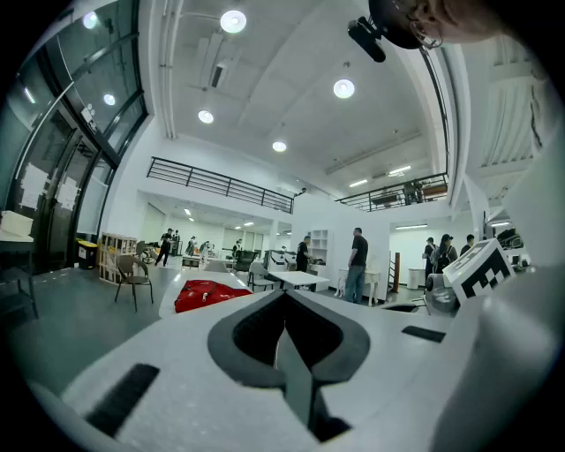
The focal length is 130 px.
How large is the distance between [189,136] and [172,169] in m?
1.648

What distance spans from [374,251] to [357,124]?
478.9 centimetres

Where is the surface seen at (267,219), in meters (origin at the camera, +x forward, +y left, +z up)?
(5.579, 0.683, 0.289)

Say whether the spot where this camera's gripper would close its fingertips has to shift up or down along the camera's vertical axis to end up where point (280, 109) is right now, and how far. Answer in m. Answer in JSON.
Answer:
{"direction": "up", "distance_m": 4.340}

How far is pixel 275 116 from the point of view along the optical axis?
4.266 metres

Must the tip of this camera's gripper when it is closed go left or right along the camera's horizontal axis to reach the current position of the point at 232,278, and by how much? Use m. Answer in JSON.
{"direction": "left", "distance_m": 0.592}

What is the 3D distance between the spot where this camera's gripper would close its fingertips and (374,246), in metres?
3.792

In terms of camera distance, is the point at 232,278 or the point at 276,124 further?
the point at 276,124

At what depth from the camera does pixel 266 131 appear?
16.178 ft

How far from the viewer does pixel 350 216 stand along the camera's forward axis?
12.282ft

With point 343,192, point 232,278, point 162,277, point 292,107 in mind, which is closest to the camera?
point 232,278

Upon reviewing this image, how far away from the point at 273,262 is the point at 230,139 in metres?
5.217

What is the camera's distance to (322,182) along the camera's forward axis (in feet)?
24.646

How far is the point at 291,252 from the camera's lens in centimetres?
511.7

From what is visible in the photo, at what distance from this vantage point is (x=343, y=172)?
7139mm

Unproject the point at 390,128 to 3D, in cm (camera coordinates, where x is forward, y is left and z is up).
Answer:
(373.4, -429.0, 391.8)

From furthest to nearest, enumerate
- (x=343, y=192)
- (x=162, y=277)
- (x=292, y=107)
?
1. (x=343, y=192)
2. (x=292, y=107)
3. (x=162, y=277)

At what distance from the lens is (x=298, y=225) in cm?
543.8

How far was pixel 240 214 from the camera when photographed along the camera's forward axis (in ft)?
17.167

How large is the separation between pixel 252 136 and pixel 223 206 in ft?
10.749

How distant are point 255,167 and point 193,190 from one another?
2.886m

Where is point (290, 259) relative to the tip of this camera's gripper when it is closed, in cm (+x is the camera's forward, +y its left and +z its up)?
(485.7, -28.2, -123.4)

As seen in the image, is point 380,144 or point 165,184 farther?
point 380,144

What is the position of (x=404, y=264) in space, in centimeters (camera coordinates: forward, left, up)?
(410.7, -482.8, -152.2)

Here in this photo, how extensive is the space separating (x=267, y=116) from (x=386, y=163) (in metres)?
6.254

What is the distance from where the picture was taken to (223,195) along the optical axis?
467.8 cm

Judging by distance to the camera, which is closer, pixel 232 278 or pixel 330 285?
pixel 232 278
